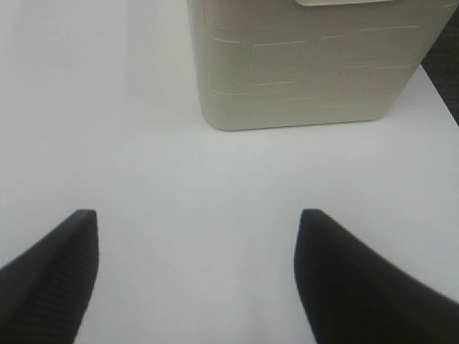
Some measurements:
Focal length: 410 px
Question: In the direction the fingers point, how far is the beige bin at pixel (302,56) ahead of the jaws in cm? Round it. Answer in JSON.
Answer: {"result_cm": 26}

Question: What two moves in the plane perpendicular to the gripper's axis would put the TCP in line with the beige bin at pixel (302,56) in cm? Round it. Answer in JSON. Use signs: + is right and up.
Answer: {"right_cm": 10, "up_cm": 1}

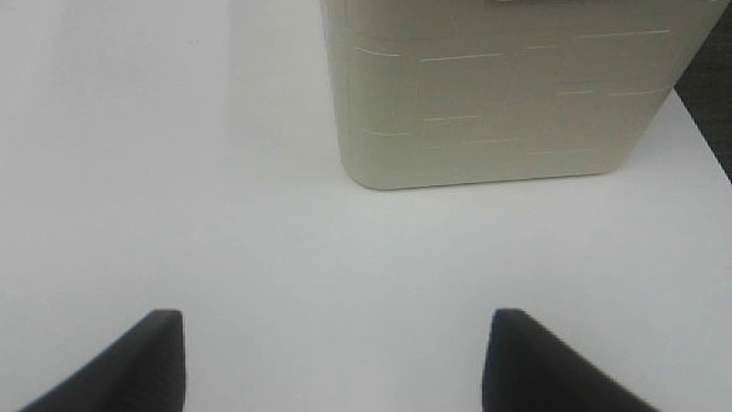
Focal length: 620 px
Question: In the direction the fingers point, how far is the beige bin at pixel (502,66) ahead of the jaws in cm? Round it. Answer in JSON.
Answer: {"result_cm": 25}

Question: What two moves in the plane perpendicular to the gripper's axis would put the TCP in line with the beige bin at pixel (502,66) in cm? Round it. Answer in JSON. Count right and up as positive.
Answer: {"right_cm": 10, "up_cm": 1}

